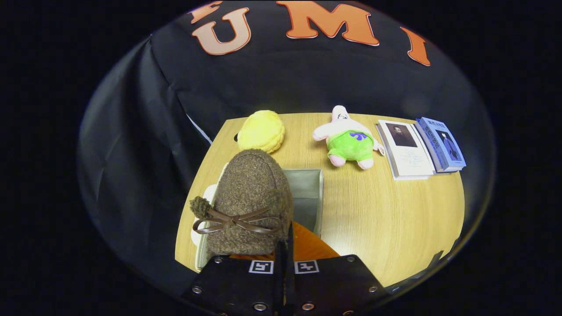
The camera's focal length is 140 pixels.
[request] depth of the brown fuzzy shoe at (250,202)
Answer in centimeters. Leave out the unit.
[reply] 11.6
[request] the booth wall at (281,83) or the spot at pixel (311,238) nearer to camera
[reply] spot at pixel (311,238)
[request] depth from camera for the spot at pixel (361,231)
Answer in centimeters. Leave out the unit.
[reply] 28.9
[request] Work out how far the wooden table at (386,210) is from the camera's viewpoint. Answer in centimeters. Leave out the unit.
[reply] 30.2
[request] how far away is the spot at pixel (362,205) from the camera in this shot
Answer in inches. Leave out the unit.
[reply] 13.0
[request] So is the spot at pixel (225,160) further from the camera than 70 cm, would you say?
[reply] nope
